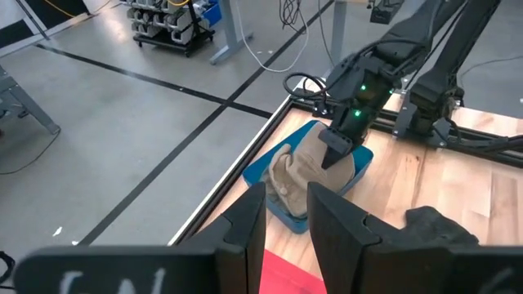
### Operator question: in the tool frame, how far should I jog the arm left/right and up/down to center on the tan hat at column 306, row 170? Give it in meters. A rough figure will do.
Right: 0.07m, down: 0.16m.

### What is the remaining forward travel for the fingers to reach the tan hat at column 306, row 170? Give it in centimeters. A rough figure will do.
38cm.

